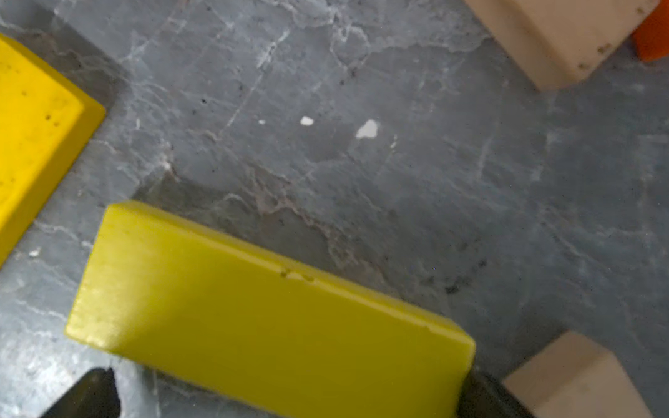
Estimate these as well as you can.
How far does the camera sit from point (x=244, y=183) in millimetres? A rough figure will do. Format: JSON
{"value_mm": 107}

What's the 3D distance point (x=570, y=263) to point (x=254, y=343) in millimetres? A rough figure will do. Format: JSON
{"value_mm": 85}

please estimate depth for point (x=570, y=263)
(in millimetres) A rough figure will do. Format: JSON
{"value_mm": 120}

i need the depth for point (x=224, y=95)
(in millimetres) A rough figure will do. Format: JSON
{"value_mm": 104}

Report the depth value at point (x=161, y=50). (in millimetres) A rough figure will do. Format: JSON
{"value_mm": 101}

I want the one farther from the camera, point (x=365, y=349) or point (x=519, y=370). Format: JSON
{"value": "point (x=519, y=370)"}

